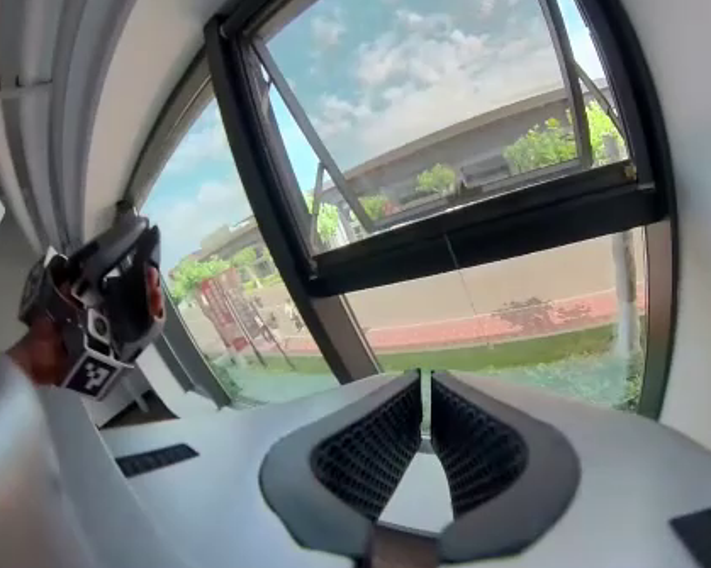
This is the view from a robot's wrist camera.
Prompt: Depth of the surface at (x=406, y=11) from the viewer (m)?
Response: 0.372 m

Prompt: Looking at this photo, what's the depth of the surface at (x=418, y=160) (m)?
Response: 0.532 m

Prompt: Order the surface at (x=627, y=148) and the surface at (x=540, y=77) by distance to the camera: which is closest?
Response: the surface at (x=627, y=148)

